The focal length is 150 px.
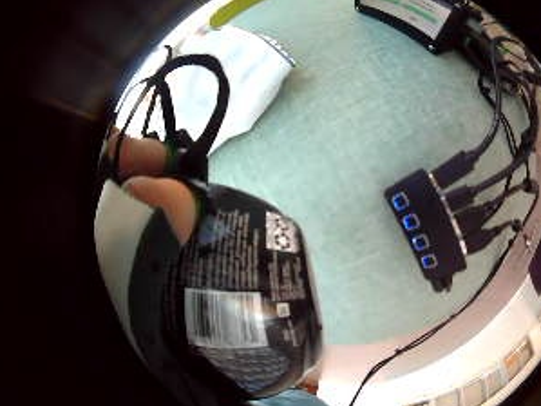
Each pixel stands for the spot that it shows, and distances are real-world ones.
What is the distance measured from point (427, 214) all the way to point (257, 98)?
0.595ft

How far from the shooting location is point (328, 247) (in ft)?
0.46

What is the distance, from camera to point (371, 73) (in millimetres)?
80

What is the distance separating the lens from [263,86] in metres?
0.12

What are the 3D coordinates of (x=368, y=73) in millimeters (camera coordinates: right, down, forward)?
(76, -127, 82)

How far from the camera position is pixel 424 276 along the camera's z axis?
0.206 feet

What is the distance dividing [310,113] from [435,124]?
0.397 ft

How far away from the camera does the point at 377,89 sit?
82 mm

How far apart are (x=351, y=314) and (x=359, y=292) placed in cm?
5.1

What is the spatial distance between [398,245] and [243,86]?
8.63 inches

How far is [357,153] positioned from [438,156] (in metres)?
0.08

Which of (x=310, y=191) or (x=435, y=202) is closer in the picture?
(x=435, y=202)

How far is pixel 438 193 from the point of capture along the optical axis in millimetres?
50

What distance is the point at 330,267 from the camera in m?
0.14

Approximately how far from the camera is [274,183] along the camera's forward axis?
0.16m

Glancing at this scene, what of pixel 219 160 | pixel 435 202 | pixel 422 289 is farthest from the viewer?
pixel 219 160

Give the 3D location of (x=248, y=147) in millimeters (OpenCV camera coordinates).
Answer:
(-29, -62, 168)

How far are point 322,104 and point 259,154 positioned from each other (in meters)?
0.08

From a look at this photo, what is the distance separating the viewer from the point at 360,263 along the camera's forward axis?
12.4cm

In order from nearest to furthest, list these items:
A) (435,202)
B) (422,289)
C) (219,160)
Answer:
1. (435,202)
2. (422,289)
3. (219,160)

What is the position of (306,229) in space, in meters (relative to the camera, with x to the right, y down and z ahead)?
(0.036, 0.027, 0.147)

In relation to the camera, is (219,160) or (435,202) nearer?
(435,202)

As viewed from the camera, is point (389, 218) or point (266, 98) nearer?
point (389, 218)
